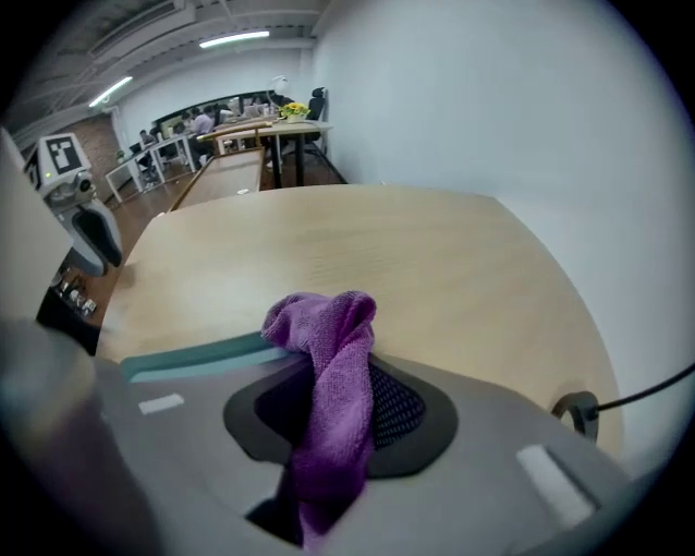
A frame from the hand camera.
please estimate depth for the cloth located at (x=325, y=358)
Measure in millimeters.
89

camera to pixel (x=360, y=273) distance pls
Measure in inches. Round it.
7

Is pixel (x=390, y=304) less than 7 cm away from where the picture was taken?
No

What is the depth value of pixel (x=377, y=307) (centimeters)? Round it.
17

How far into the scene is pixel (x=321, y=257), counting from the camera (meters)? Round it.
0.20

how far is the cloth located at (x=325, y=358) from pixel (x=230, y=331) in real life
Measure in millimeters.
104

